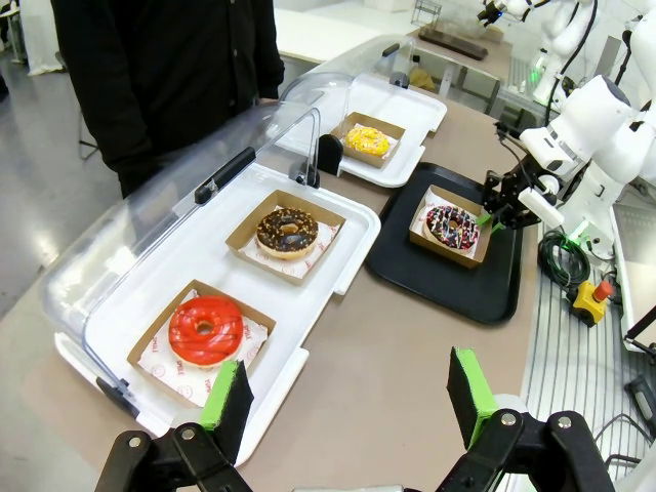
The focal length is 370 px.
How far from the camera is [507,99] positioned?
3.918ft

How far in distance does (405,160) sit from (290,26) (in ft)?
3.121

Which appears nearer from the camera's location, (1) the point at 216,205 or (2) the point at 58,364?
(2) the point at 58,364

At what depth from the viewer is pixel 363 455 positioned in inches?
14.96

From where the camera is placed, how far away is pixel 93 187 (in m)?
1.609

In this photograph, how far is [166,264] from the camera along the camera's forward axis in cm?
50.0

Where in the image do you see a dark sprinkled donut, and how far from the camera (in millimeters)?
(288, 232), 539 millimeters

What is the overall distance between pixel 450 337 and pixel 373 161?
37.2 cm

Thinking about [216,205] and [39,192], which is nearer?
[216,205]

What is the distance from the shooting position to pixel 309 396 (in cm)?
41.9

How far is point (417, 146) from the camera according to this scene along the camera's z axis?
0.762 m

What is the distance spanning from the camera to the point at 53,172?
163.9cm

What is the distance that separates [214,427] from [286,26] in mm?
1523

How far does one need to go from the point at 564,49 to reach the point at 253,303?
117.4cm

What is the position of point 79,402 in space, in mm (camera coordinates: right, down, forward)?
(-317, 169, 359)

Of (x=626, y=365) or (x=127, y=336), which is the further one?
(x=626, y=365)

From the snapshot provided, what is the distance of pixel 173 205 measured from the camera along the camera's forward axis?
36.0 centimetres

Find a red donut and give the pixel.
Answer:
[206,331]

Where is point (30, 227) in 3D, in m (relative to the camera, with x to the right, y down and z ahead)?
(-1.511, -0.190, 1.385)

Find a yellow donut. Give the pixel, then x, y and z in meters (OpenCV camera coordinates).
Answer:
(367, 140), at (0.064, -0.250, 0.714)
